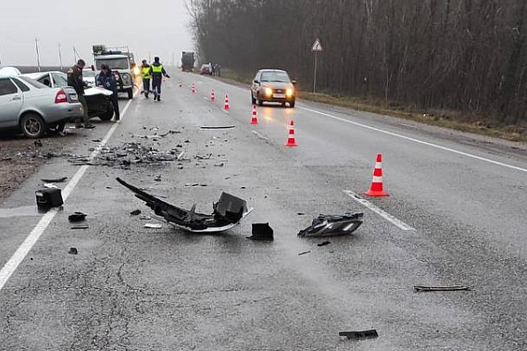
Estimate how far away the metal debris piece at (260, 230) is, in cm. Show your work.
Edge pixels: (249, 236), (273, 236)
Actual size: about 26.3 cm
Apparent size = 273 - 249 = 24 px
Focal length: about 570 px
Depth = focal length * actual size / apparent size = 570 * 26.3 / 24 = 624.6 cm
